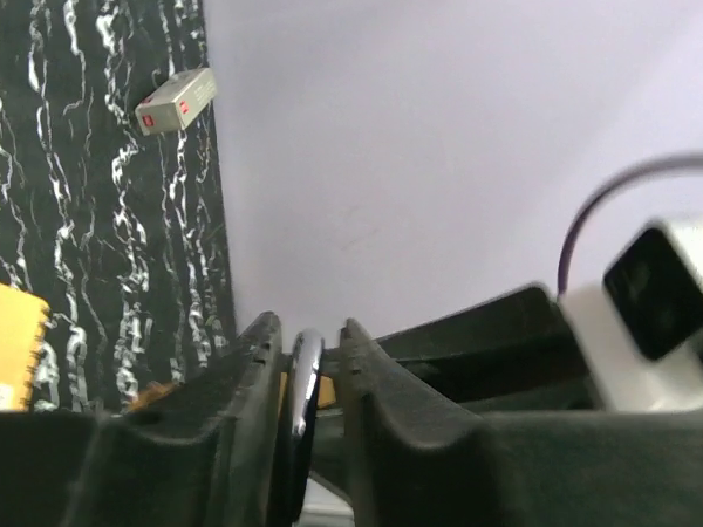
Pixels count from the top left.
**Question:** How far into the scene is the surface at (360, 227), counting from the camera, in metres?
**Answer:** 0.764 m

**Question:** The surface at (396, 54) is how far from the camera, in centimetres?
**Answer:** 72.2 cm

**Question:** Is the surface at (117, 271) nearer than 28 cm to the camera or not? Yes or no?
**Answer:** No

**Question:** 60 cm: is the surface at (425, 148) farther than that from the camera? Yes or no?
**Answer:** Yes

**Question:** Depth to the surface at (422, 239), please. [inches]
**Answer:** 29.4 in

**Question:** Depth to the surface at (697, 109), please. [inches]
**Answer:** 25.2 in

